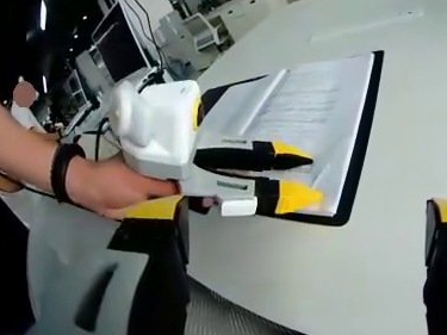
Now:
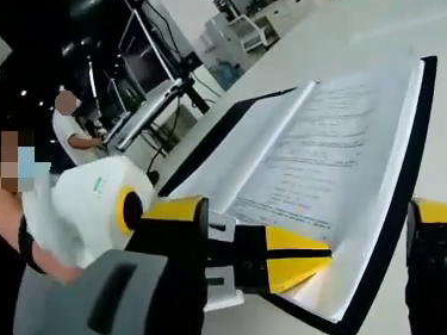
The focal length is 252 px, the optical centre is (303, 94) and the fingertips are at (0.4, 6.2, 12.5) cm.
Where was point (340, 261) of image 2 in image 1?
[324, 179]
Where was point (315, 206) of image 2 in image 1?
[299, 147]
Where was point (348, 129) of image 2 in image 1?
[320, 99]
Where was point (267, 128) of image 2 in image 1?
[248, 103]
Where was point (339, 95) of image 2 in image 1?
[309, 77]
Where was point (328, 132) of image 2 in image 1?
[304, 101]
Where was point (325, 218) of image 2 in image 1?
[309, 154]
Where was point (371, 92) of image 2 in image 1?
[336, 76]
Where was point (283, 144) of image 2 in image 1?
[266, 112]
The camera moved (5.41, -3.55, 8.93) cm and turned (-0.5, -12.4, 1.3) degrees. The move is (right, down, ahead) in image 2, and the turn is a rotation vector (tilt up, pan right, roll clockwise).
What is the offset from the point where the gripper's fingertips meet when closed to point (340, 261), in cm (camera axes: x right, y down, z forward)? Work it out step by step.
Match in image 1: (324, 179)
Lens distortion: too large to triangulate
Depth by eye ~ 14.5 cm
Right of the camera ~ 2.5 cm
Down from the camera ~ 11.6 cm
From the fingertips = (right, down, depth) - fingertips = (2.5, 11.6, 14.5) - (0.4, 6.2, 12.5) = (2.1, 5.4, 2.0) cm
Between the fingers? no
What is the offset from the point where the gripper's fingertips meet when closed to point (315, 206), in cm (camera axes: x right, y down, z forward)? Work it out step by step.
Match in image 1: (299, 147)
Lens distortion: too large to triangulate
Depth by eye ~ 20.3 cm
Right of the camera ~ 1.0 cm
Down from the camera ~ 9.8 cm
From the fingertips = (right, down, depth) - fingertips = (1.0, 9.8, 20.3) - (0.4, 6.2, 12.5) = (0.6, 3.6, 7.8) cm
Between the fingers? no
